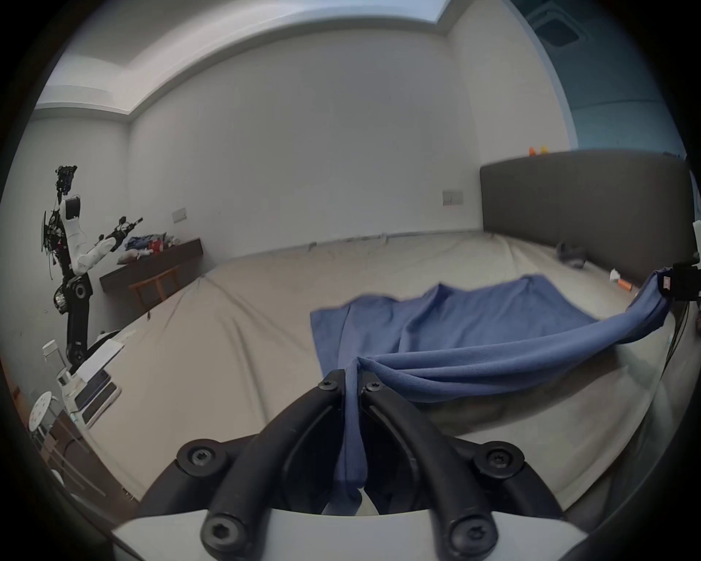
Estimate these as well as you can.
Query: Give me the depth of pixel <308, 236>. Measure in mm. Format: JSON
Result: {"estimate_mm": 1425}
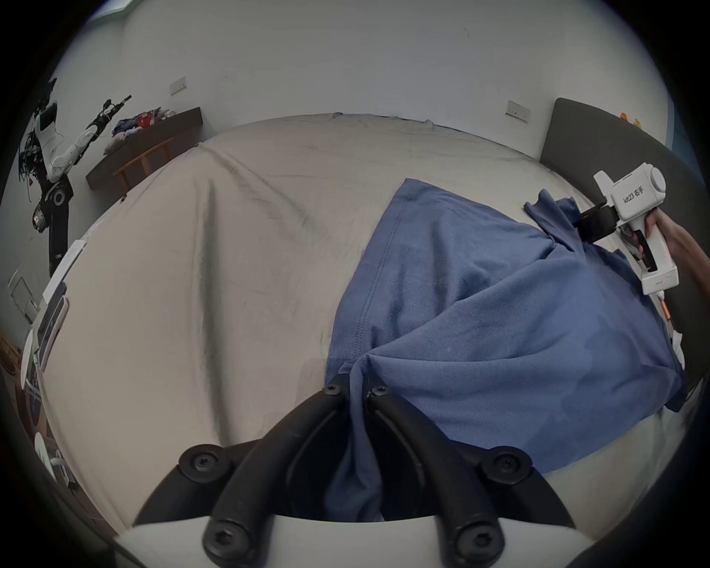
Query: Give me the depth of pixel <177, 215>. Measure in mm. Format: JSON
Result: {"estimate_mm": 236}
